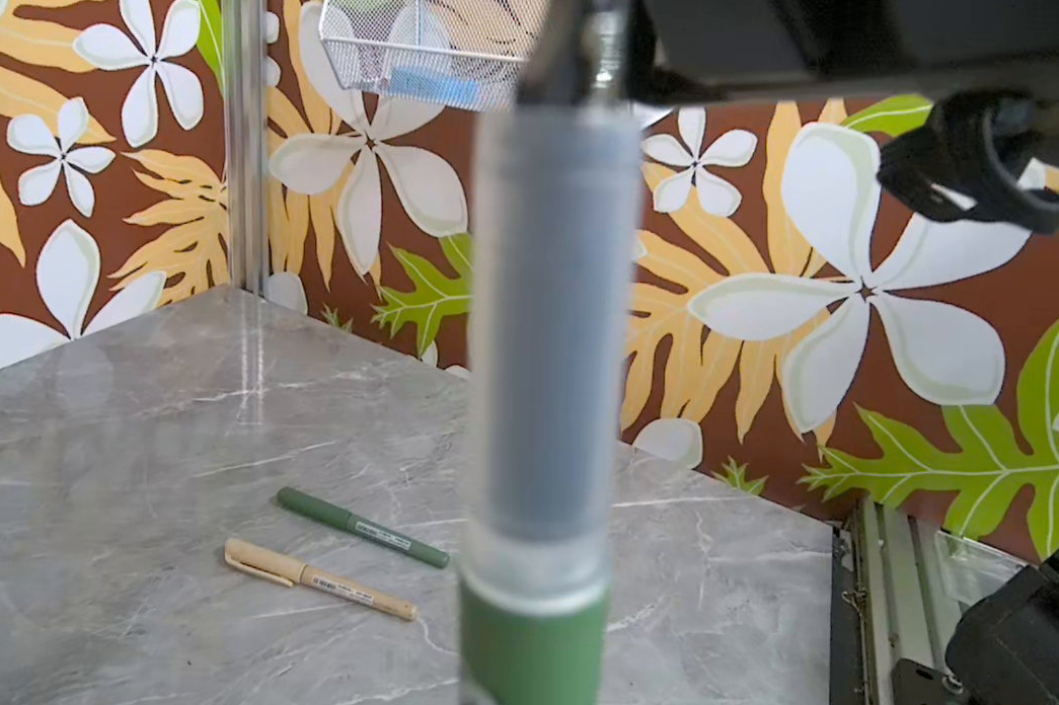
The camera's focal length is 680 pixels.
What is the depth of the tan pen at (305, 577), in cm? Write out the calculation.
Real span ≈ 13.6 cm
Opposite edges: (224, 550), (417, 614)
Span in pixels = √((417 - 224)² + (614 - 550)²) = 203 px
Depth = focal length · real span / span in pixels = 680 · 13.6 / 203 = 45.6 cm
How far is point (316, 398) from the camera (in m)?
0.65
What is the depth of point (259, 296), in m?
0.80
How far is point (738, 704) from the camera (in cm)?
43.8
